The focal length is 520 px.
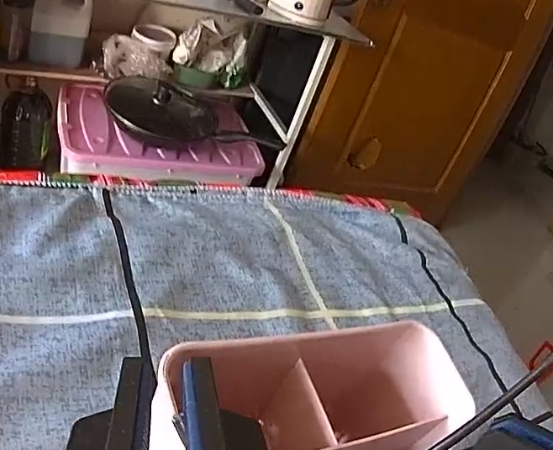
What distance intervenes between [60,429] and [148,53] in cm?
125.0

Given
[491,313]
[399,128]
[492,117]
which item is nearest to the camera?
[491,313]

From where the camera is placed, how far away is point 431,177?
187.2 cm

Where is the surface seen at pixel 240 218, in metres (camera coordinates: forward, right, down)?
(0.499, -0.034, -0.006)

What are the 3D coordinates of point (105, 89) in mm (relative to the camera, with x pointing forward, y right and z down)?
(1240, -427, -351)

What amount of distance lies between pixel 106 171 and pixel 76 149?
9.1 cm

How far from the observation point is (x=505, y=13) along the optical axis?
1.47 m

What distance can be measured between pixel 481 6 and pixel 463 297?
1228 millimetres

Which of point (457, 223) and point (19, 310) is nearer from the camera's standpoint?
point (19, 310)

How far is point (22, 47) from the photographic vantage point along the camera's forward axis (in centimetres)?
123.1

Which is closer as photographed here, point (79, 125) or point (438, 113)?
point (79, 125)

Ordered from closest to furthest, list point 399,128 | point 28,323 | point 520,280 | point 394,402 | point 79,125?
1. point 394,402
2. point 28,323
3. point 79,125
4. point 399,128
5. point 520,280

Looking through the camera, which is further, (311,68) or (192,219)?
(311,68)

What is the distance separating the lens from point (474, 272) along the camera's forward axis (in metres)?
2.04

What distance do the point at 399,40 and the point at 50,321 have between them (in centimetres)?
133.5

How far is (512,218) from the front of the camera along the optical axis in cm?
265.4

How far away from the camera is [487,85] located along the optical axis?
5.442 ft

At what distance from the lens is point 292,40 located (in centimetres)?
144.7

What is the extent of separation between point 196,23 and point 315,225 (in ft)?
3.22

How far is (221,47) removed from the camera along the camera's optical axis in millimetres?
1460

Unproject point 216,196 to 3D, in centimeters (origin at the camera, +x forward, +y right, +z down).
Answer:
(51.1, -5.9, -2.8)

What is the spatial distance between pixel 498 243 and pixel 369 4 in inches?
58.44

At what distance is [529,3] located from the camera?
1.48 m
